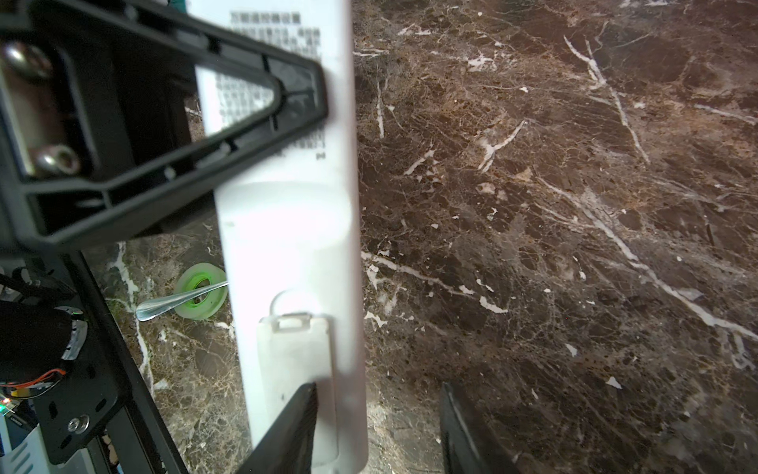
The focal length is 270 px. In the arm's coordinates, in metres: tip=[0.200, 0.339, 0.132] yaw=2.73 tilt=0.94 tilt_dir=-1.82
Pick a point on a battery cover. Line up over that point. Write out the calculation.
Battery cover: at (293, 360)
Where the gripper would land: (407, 389)
Gap right in the picture ≈ -0.026 m
Gap up in the picture ≈ 0.010 m
Picture right, in the arm's axes = (cos(yaw), sin(yaw)) = (cos(2.73), sin(2.73)) = (-0.916, 0.400)
Picture up, in the arm's axes = (-sin(yaw), cos(yaw)) = (-0.400, -0.916)
Move = gap right × picture right + gap up × picture up = -0.026 × (-0.916, 0.400) + 0.010 × (-0.400, -0.916) = (0.020, -0.020) m
Goal = tip + move = (0.200, 0.339) + (0.020, -0.020) = (0.220, 0.319) m
Distance to move = √(0.020² + (-0.020)²) = 0.028 m
Lined up before moving (within 0.02 m)? 0.028 ≥ 0.02, so no
